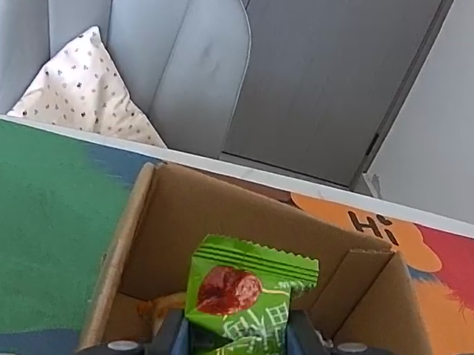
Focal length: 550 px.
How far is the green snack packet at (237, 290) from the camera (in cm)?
14.8
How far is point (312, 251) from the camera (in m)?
0.311
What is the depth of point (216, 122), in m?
0.951
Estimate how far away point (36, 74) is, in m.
0.731
